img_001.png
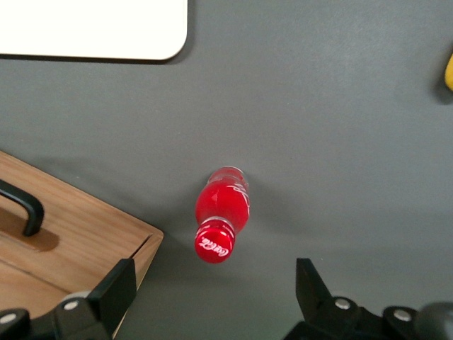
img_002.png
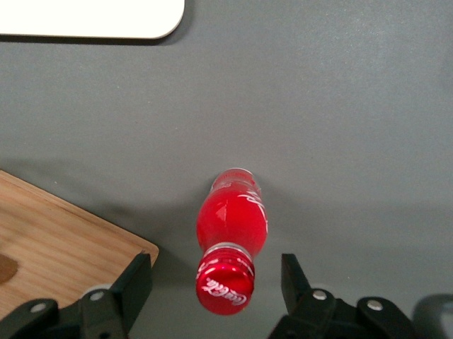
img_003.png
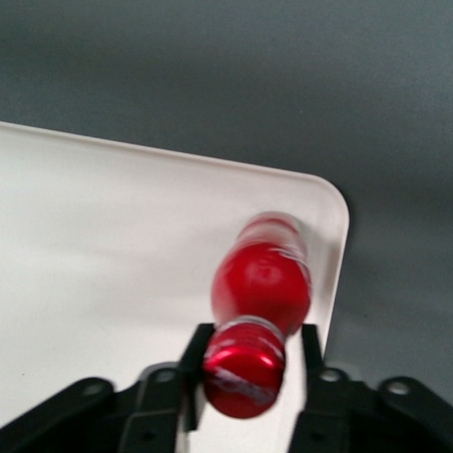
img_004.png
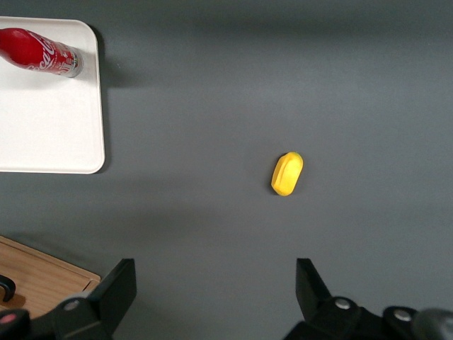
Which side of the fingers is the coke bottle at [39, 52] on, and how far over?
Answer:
0.250 meters to the left
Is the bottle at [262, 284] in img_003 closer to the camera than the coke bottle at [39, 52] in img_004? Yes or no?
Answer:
Yes
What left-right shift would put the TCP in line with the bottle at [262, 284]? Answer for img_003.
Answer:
0.004 meters to the right
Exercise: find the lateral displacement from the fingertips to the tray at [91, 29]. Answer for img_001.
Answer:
0.163 meters to the left
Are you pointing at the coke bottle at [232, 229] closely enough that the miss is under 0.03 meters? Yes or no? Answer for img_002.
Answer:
Yes
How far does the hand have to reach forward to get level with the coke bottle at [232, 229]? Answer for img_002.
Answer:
0.015 meters
